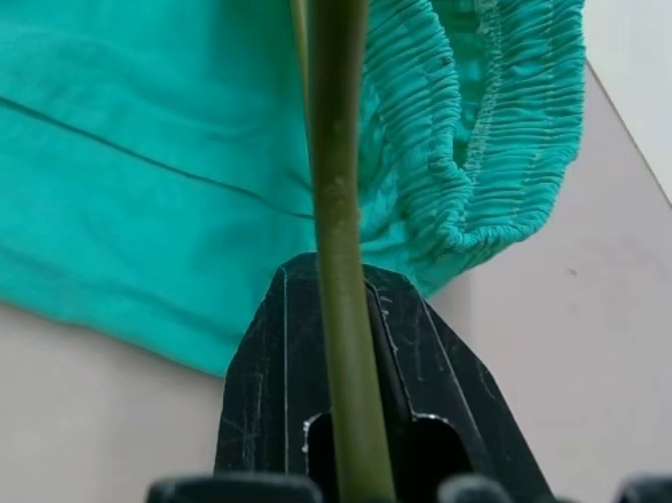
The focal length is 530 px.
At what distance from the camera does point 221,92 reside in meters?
0.160

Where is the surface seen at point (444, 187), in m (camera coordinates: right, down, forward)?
(0.025, -0.015, 0.123)

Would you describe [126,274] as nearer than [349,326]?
No

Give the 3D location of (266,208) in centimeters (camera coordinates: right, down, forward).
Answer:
(-2.0, -1.2, 15.3)

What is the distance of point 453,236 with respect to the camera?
0.394ft

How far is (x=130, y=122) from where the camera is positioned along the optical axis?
6.06 inches

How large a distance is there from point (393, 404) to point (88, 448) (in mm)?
111

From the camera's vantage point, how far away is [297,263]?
0.263 ft

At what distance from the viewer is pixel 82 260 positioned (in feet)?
0.457

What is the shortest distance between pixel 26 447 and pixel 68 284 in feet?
0.143

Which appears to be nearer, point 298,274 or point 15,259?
point 298,274

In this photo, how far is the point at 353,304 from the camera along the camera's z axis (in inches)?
2.49

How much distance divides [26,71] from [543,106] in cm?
14.5

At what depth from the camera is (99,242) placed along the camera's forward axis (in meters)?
0.144

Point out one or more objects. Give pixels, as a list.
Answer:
- wire hanger (336, 127)

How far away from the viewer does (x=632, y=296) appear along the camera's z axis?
0.246 meters

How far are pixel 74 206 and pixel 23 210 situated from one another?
0.043ft

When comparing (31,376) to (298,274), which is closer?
(298,274)
